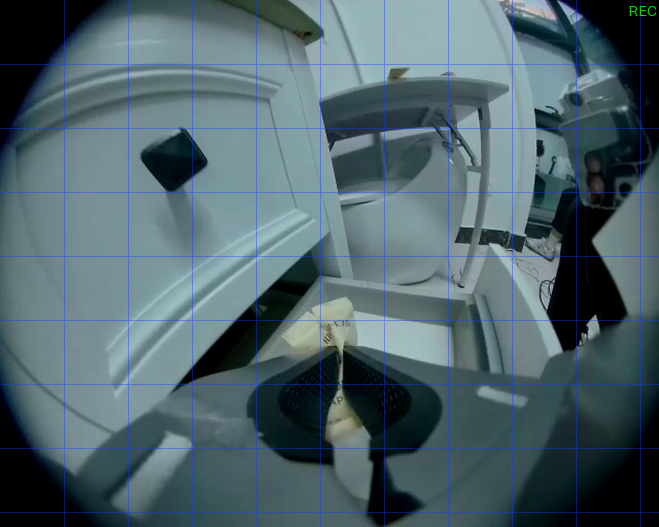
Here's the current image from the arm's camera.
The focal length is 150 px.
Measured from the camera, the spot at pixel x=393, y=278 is 617 mm away.
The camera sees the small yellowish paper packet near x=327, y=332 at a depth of 109 mm.
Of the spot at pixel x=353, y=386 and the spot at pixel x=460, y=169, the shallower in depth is the spot at pixel x=353, y=386.
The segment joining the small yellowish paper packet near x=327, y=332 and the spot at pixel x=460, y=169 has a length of 646 mm.
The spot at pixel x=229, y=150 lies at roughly 76 mm from the camera.
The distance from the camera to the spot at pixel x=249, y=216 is 102 mm.
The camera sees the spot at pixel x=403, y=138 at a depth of 712 mm.
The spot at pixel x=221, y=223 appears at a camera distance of 84 mm.
